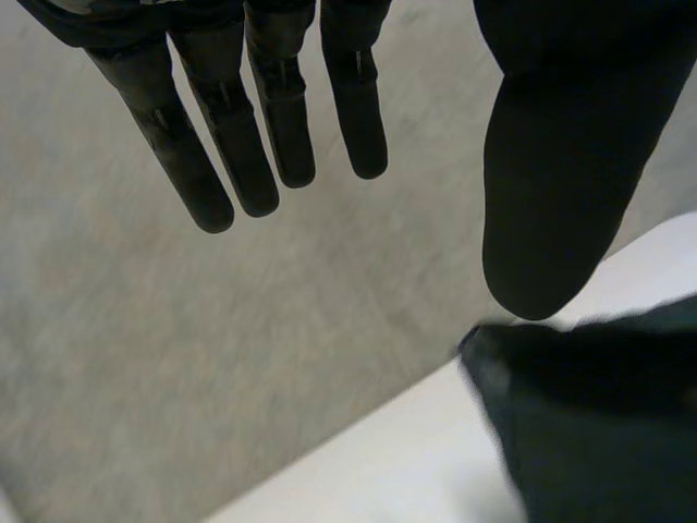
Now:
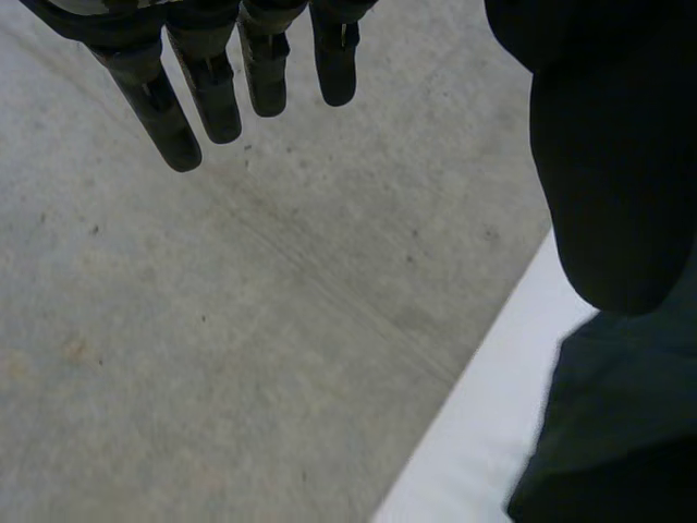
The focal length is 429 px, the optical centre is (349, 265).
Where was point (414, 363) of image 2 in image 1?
[390, 355]
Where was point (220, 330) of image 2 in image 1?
[258, 267]
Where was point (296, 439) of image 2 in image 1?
[280, 371]
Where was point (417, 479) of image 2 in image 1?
[355, 439]
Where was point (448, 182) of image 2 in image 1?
[479, 228]
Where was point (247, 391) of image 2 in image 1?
[259, 321]
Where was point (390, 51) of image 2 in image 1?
[480, 103]
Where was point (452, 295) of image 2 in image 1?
[442, 317]
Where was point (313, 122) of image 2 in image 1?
[394, 137]
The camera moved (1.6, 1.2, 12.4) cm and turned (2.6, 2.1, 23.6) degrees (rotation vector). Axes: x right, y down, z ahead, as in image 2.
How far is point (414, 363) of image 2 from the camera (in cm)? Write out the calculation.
Match in image 1: (390, 355)
Lens distortion: small
With the camera's turn undone = (390, 355) rotated by (-2.6, -2.1, -23.6) degrees = (412, 354)
Parallax in y = 354 - 363 = -9 px, too small to triangulate
Depth by eye ~ 58.0 cm
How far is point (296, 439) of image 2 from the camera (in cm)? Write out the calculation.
Match in image 1: (280, 371)
Lens distortion: small
With the camera's turn undone = (280, 371) rotated by (-2.6, -2.1, -23.6) degrees = (316, 414)
Parallax in y = 414 - 439 = -25 px
Pixels from centre = 414 - 265 = 149 px
Depth = (focal length * move down - pixels from centre * move ahead) / parallax = (429 * 1.2 - 149 * 12.4) / (-25) = (514.8 - 1847.6) / (-25) = -1332.8 / (-25) = 53.3 cm
